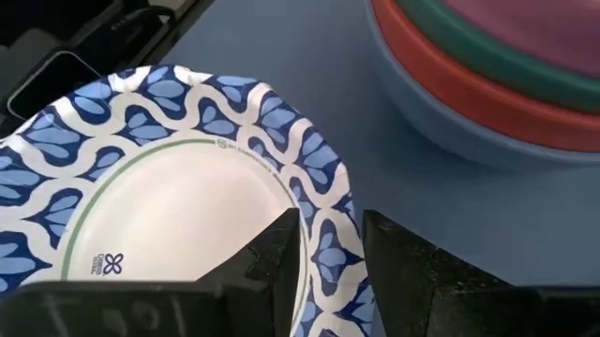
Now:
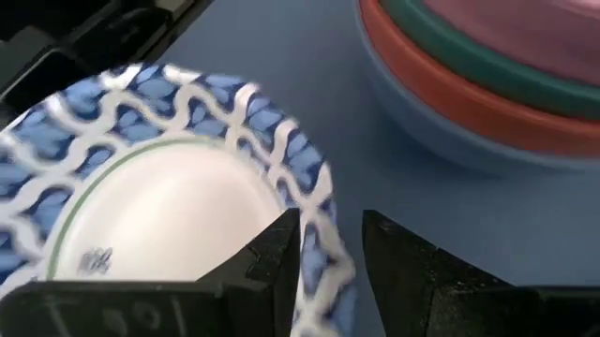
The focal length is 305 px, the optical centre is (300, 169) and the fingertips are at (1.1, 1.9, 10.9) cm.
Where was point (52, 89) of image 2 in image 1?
[57, 93]
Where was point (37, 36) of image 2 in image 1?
[43, 40]
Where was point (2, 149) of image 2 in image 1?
[12, 153]
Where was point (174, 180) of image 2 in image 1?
[185, 180]
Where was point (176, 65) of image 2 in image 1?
[183, 65]
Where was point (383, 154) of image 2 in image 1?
[392, 153]
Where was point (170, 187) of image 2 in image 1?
[184, 187]
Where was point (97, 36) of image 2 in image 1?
[97, 39]
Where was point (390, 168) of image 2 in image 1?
[399, 166]
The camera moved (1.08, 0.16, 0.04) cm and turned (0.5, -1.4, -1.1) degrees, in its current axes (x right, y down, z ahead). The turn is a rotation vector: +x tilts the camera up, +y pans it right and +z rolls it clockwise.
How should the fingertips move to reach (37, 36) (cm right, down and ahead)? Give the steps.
Same point in image 1: (43, 40)
Lens distortion: small
Corrected for the turn = (43, 40) rotated by (-0.5, 1.4, 1.1) degrees = (59, 41)
Shift in x = 59 - 37 = 22 px
Pixels from centre = 59 - 300 = -241 px
Depth = (focal length * move right - pixels from centre * move ahead) / shift = (305 * 1.08 - (-241) * 0.04) / 22 = (329.4 - (-9.64)) / 22 = 339.04 / 22 = 15.4 cm
Right of the camera ~ -13.5 cm
Down from the camera ~ -6.8 cm
From the fingertips = (right, down, depth) - fingertips = (-13.5, -6.8, 15.4) - (1.1, 1.9, 10.9) = (-14.6, -8.7, 4.5) cm
Is that point where the fingertips would close? no
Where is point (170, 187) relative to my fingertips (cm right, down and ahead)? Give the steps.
Same point in image 1: (184, 187)
Lens distortion: small
Corrected for the turn = (184, 187) rotated by (-0.5, 1.4, 1.1) degrees = (192, 187)
Shift in x = 192 - 170 = 22 px
Pixels from centre = 192 - 300 = -108 px
Depth = (focal length * move right - pixels from centre * move ahead) / shift = (305 * 1.08 - (-108) * 0.04) / 22 = (329.4 - (-4.32)) / 22 = 333.72 / 22 = 15.2 cm
Right of the camera = (x - centre x) * depth / focal length = (170 - 300) * 15.2 / 305 = -6.5 cm
Down from the camera = (y - centre y) * depth / focal length = (187 - 169) * 15.2 / 305 = 0.9 cm
From the fingertips = (right, down, depth) - fingertips = (-6.5, 0.9, 15.2) - (1.1, 1.9, 10.9) = (-7.6, -1.0, 4.3) cm
Is that point where the fingertips would close? no
